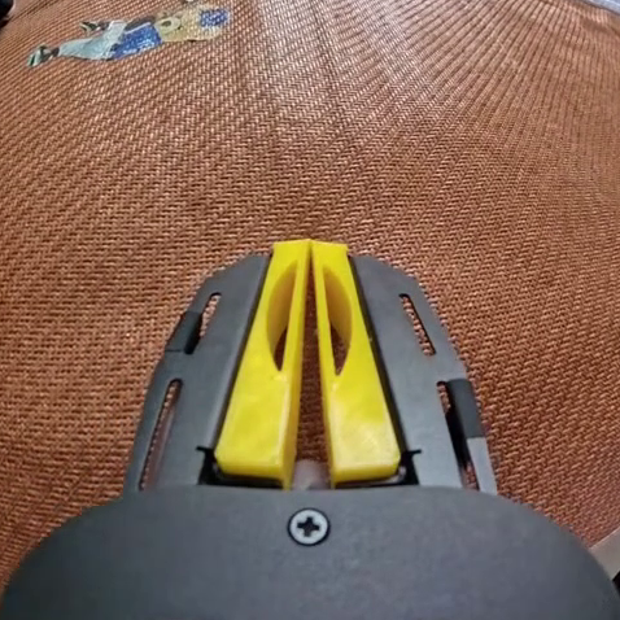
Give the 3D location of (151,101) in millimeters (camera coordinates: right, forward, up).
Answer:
(-135, 253, 168)

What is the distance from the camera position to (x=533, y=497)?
188 millimetres

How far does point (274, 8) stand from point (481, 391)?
1.367 ft

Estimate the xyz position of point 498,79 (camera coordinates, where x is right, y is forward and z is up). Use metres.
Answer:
(0.208, 0.309, 0.241)

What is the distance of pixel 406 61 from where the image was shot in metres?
0.30

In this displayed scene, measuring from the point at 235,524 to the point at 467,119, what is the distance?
1.120 ft

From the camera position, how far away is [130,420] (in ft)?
0.59

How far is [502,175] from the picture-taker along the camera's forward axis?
26.4 cm

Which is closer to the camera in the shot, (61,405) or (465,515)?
(465,515)

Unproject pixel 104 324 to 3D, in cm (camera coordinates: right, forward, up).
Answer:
(-12.1, 19.8, -1.2)

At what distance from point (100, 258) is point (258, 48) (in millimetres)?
244

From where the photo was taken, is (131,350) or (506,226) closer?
(131,350)

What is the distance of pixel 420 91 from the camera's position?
0.935 ft

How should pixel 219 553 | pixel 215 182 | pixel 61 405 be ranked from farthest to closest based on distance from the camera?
pixel 215 182 > pixel 61 405 > pixel 219 553

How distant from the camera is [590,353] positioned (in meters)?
0.22

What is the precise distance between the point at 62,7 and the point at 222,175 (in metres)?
0.39

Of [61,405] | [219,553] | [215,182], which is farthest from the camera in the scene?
[215,182]

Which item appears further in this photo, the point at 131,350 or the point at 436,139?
the point at 436,139

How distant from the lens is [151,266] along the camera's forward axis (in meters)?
0.21

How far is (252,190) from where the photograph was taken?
0.773ft

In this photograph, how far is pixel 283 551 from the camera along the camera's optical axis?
51 millimetres

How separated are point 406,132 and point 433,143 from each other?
24mm

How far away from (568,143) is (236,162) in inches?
13.04
